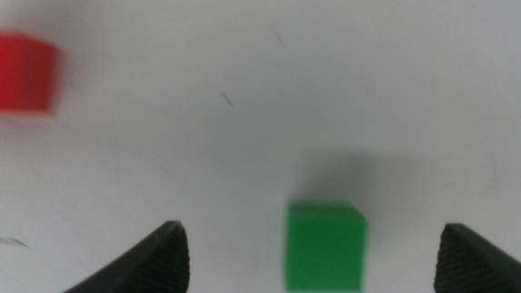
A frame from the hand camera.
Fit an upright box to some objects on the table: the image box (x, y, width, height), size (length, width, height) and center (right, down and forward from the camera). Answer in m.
- green cube: [285, 203, 81, 89], [0.049, 0.047, 0.053], [0.039, 0.061, 0.268] m

